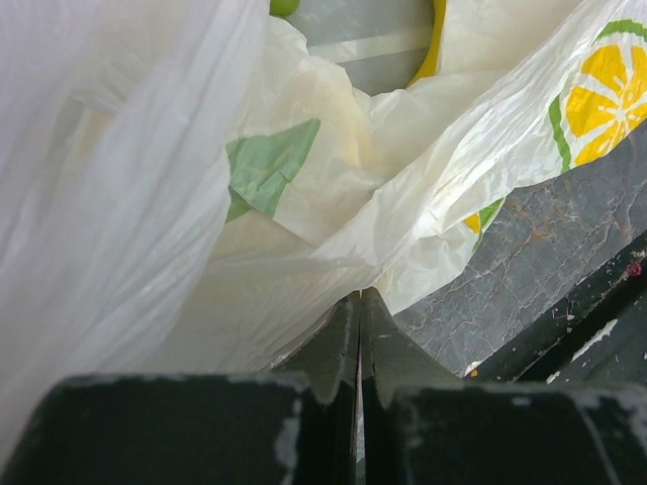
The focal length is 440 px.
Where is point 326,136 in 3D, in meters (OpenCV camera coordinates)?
(0.001, -0.036, 0.152)

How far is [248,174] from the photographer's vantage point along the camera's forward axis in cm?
15.8

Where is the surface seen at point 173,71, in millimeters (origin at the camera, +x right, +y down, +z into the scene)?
(-48, -56, 147)

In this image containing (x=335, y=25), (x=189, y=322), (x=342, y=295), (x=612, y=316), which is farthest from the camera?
(x=612, y=316)

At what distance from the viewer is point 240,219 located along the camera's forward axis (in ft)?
0.543

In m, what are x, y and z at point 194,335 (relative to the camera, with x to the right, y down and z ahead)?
(-0.048, 0.035, 0.171)

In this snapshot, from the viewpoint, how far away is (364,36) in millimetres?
210

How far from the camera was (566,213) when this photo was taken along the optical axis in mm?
245

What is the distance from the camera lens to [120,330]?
0.160 m

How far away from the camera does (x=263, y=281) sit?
16.2cm

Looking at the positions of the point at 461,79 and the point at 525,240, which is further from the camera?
the point at 525,240

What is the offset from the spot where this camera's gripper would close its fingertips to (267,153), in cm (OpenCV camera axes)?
(-3.2, -5.0, 0.7)

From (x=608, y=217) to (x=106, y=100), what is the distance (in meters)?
0.271

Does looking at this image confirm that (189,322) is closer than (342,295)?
No

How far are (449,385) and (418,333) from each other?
7.38 inches

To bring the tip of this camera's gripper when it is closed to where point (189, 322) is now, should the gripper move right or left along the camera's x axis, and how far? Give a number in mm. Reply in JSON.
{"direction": "left", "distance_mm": 63}

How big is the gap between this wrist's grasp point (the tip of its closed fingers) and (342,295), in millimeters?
7

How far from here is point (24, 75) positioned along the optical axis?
153mm

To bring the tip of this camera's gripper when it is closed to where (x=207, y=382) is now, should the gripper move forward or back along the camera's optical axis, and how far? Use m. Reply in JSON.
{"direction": "back", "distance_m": 0.114}

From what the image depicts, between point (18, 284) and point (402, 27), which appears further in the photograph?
point (402, 27)

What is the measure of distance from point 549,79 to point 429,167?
5.3 centimetres

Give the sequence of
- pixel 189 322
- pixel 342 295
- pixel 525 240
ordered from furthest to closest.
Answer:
pixel 525 240
pixel 189 322
pixel 342 295

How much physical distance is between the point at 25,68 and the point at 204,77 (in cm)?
5.9

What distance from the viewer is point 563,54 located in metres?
0.139

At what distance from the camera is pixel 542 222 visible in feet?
0.785

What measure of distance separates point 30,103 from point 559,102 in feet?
0.576

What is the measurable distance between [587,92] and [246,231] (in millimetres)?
131
